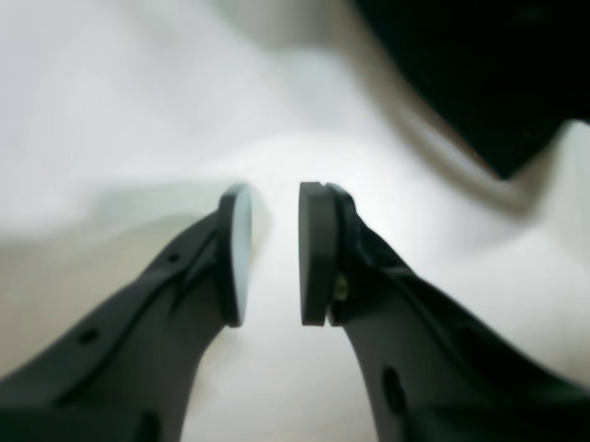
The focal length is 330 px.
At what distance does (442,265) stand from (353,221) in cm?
9.0

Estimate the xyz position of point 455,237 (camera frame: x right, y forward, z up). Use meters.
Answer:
(0.076, 0.161, -0.008)

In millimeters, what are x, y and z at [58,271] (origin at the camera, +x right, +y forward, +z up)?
(-82, 113, -18)

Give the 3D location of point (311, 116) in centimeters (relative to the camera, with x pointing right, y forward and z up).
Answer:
(0.7, 13.8, 4.3)

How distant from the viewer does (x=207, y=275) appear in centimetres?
8.4

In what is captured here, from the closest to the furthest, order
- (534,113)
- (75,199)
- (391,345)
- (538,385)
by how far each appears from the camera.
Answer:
(538,385)
(391,345)
(75,199)
(534,113)

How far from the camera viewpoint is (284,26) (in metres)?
0.133

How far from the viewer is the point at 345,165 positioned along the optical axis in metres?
0.143

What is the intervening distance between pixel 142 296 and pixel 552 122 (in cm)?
19.0

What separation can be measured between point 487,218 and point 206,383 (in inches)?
5.84

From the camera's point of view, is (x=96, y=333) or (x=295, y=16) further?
(x=295, y=16)

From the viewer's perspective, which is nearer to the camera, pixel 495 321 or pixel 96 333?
pixel 96 333

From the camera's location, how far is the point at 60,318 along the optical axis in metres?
0.113

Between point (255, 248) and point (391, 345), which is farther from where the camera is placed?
point (255, 248)

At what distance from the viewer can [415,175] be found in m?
0.153

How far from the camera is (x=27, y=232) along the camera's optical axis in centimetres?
10.9

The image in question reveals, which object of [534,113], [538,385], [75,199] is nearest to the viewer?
[538,385]

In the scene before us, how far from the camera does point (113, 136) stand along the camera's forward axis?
4.57 inches

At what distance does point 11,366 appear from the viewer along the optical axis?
109 mm

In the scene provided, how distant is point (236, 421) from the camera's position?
5.15 inches

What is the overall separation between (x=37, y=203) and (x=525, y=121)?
0.206m

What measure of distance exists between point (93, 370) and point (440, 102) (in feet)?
0.533

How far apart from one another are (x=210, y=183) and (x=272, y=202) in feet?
0.083
